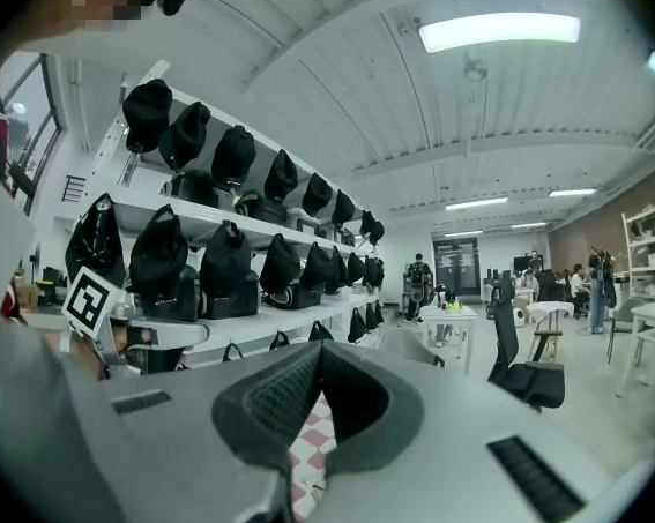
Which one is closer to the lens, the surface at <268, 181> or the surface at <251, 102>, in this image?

the surface at <268, 181>

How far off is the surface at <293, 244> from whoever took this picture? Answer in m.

0.88 m

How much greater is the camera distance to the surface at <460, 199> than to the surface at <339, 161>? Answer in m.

0.83 m

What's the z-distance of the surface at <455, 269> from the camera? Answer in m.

3.92 m

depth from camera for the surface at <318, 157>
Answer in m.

2.23 m

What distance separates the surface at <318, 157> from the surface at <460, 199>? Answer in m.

3.17 m

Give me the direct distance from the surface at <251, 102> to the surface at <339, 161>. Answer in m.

1.42 m

